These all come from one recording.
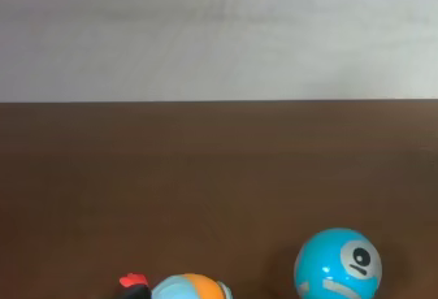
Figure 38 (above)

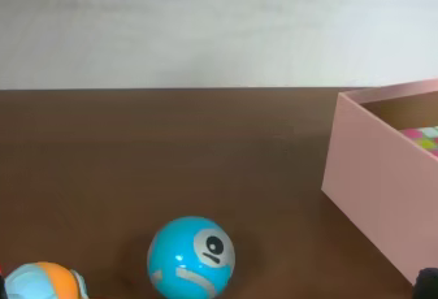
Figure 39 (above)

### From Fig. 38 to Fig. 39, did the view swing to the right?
yes

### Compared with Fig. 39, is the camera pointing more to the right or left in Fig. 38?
left

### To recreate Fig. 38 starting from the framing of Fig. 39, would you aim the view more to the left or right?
left

